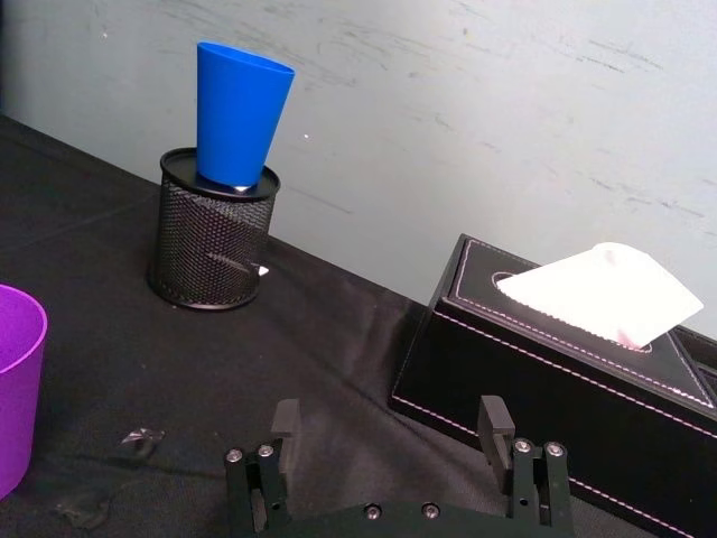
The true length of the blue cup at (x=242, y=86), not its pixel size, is 0.093 m.
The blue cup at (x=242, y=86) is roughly 0.049 m across.
